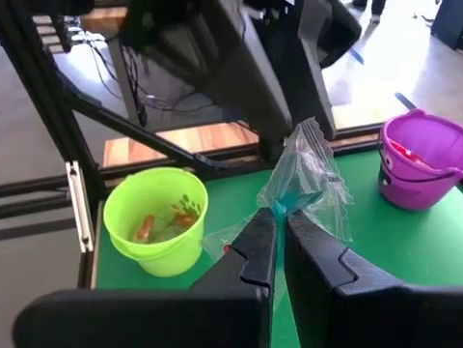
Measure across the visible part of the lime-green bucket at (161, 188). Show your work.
True size ≈ 14.2 cm
Opposite edges: (103, 213), (203, 226)
Size in pixels = √((203 - 103)² + (226 - 213)²) = 101 px
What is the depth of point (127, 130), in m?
0.520
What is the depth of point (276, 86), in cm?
11.4
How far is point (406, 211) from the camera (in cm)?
59.6
